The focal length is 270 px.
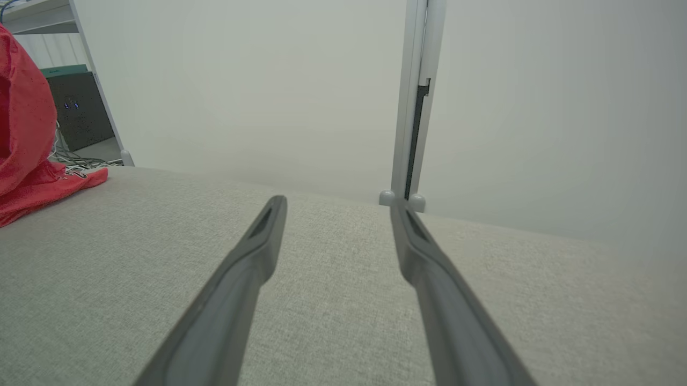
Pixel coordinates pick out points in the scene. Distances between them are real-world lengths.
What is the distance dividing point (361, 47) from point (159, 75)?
0.600 metres

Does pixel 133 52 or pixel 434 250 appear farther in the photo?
pixel 133 52

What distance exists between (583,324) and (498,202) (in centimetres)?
41.3

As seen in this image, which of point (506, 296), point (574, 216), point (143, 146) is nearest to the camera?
point (506, 296)

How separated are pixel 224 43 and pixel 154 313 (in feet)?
2.088

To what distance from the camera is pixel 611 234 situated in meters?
0.506

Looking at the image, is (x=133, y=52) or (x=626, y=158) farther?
(x=133, y=52)

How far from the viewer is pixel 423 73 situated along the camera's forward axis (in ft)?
1.684

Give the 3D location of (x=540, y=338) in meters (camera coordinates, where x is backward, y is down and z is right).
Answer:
(-0.180, 0.106, 0.141)

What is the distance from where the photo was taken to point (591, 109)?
0.439 meters

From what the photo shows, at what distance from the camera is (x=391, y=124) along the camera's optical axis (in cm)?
57.1

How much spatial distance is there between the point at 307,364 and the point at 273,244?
123mm

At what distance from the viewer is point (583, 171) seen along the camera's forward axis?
1.580 ft

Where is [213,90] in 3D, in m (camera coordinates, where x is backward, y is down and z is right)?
(-0.694, -0.264, -0.342)

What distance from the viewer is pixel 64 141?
1.543 metres

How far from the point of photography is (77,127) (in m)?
1.608

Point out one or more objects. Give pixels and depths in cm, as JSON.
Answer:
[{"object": "vertical post", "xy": [416, 96], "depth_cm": 54.4}]

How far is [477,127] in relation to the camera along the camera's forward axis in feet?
1.697
